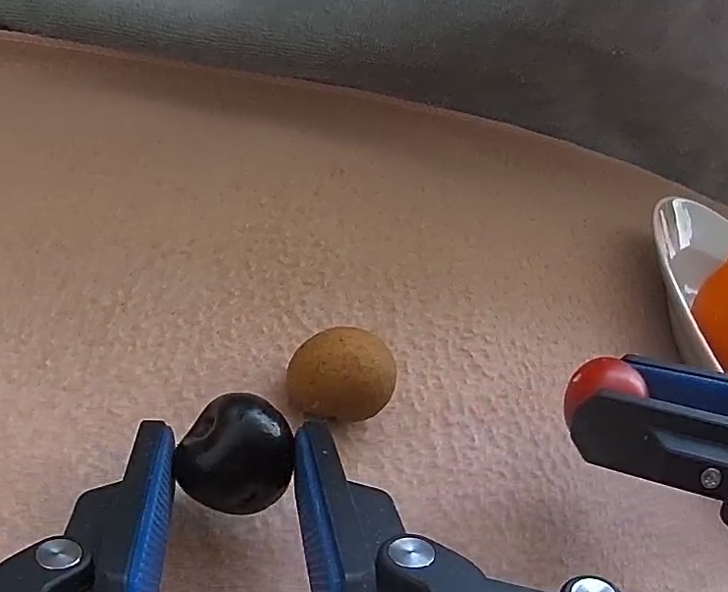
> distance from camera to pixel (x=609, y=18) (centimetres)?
That's 23.6cm.
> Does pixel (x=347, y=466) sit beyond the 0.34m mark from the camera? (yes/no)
No.
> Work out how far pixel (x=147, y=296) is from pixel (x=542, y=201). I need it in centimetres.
I get 19.8cm.
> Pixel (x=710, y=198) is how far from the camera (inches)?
I'd say 15.5in.
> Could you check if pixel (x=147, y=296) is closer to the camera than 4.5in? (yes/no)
No.
